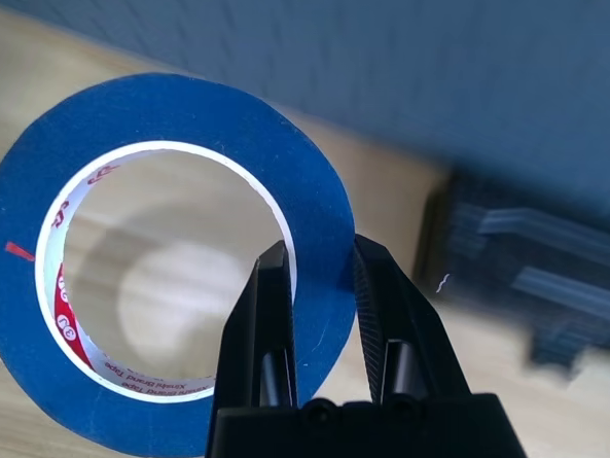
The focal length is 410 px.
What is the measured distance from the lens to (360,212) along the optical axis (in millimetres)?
251

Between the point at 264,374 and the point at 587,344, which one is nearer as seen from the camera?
the point at 264,374

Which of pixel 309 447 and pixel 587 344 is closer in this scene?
pixel 309 447

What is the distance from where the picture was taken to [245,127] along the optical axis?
5.03 inches

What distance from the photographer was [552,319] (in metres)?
0.268

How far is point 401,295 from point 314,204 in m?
0.043

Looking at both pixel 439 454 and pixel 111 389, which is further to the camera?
pixel 111 389

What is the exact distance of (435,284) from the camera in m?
0.257

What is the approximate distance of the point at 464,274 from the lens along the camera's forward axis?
10.20 inches

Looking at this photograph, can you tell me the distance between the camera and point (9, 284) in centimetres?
11.8

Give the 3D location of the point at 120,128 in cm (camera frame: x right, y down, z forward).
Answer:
(-5.6, -3.1, 12.2)

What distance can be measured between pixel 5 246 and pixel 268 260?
3.10 inches

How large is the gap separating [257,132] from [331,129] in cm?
14.1

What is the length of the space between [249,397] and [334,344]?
60mm

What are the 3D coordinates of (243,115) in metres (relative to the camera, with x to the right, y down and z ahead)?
(-0.020, -0.036, 0.128)

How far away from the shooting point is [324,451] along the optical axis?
0.198 ft

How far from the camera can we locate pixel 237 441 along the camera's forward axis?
62mm

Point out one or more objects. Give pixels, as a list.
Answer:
- blue tape roll [160, 269]
